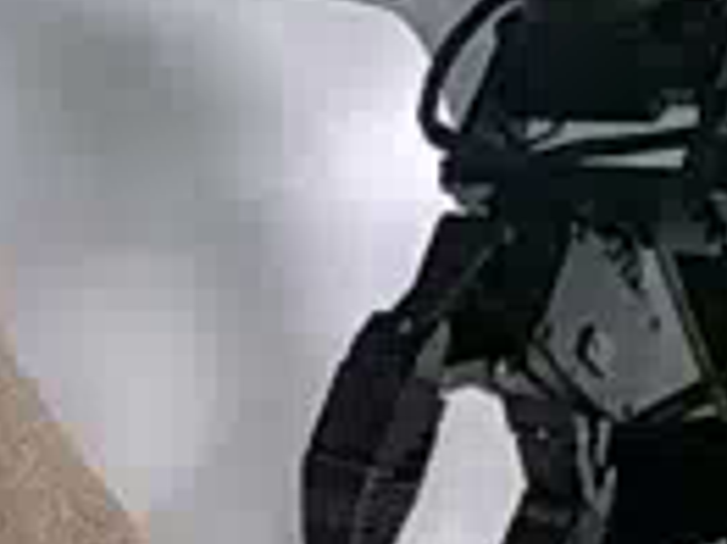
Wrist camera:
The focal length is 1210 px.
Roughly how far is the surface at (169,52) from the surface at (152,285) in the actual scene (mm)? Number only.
102

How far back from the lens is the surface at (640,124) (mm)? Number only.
425

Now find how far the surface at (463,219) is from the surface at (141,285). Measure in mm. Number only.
115

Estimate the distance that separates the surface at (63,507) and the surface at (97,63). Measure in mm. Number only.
168

